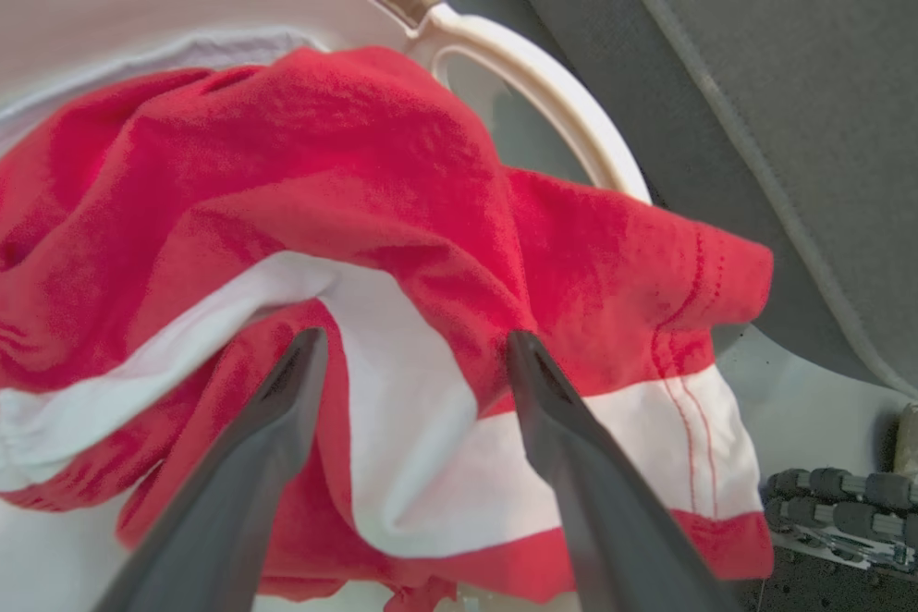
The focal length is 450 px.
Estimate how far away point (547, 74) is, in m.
0.114
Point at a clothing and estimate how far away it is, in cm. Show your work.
Position in the image: (245, 204)
Endpoints: (345, 52), (346, 580)
Size in pixels = √((346 − 345)² + (580 − 52)²) = 528 px
Actual size ≈ 13.1 cm
Distance = focal length × actual size / size in pixels = 450 × 13.1 / 528 = 11.2 cm
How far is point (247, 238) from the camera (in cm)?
11.1
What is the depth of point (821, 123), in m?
0.195
